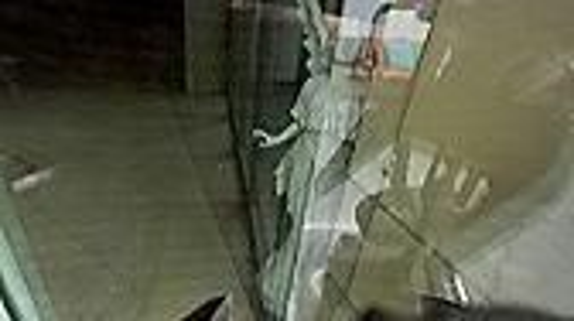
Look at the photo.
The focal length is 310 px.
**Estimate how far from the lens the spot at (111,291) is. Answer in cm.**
127.4 cm.

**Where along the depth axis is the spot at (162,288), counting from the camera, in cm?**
128.5 cm.

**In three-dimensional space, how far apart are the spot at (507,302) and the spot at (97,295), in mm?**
1428 mm.

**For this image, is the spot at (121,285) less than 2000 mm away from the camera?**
Yes.

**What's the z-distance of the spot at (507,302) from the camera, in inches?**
11.6 in.

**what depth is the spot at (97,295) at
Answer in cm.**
125.2 cm.

